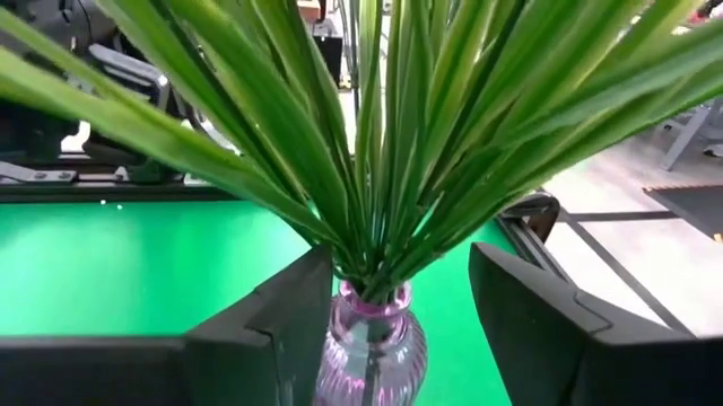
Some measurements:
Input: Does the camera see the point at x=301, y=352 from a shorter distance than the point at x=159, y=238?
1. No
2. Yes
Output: 2. Yes
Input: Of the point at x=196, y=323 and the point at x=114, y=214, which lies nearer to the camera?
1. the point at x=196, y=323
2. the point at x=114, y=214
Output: 1. the point at x=196, y=323
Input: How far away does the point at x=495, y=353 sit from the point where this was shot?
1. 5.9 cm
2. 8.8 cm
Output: 2. 8.8 cm
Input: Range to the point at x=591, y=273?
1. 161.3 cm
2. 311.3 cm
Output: 1. 161.3 cm
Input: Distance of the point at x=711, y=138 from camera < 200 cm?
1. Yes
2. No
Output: 2. No
